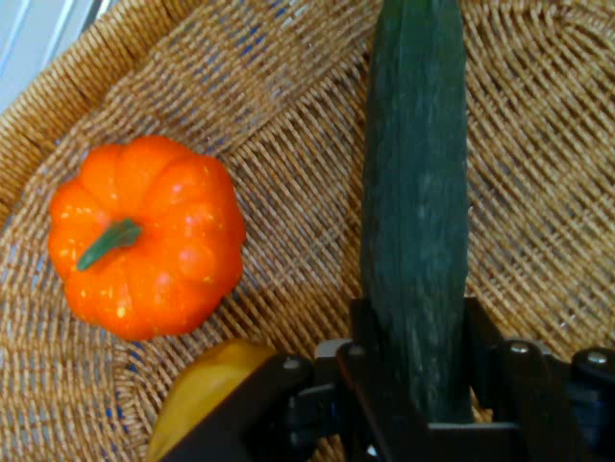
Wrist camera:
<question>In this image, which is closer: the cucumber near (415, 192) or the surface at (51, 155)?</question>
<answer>The cucumber near (415, 192).</answer>
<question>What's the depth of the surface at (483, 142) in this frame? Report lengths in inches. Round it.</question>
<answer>About 10 inches.</answer>
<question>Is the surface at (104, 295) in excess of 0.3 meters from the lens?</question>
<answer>No.</answer>
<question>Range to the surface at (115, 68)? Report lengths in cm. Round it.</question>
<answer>About 23 centimeters.</answer>
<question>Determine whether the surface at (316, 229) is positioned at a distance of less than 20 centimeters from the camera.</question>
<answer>No.</answer>
